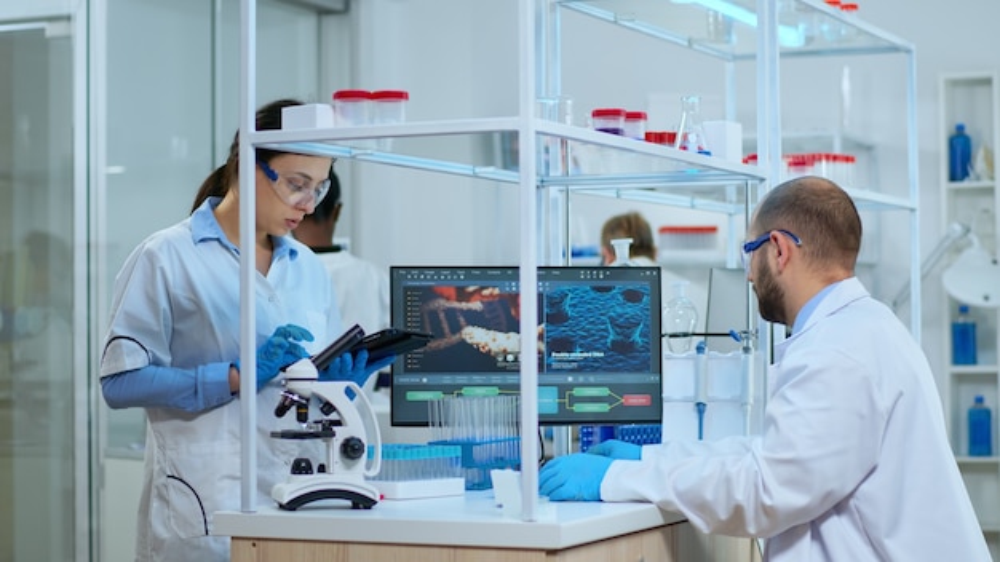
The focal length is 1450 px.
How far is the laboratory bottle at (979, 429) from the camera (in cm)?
566.8
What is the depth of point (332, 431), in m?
2.338
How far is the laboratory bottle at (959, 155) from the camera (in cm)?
578.1
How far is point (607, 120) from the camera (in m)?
2.771
